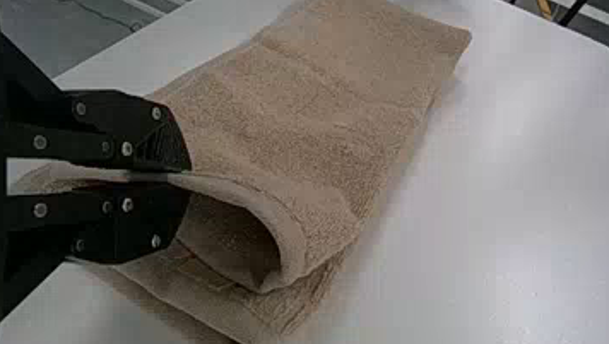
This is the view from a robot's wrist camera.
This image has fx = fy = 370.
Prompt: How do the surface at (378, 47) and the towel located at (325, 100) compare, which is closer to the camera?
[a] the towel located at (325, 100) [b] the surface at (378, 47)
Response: a

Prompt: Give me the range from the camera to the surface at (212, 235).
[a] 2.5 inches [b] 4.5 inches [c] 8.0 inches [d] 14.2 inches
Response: c

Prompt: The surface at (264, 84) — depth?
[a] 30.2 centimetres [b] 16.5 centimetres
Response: a

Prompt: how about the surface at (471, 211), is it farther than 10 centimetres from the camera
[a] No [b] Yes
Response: b

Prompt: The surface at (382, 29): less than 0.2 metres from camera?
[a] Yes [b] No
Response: b

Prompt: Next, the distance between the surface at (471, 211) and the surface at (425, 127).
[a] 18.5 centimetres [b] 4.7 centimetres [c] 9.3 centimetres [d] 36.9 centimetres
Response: c

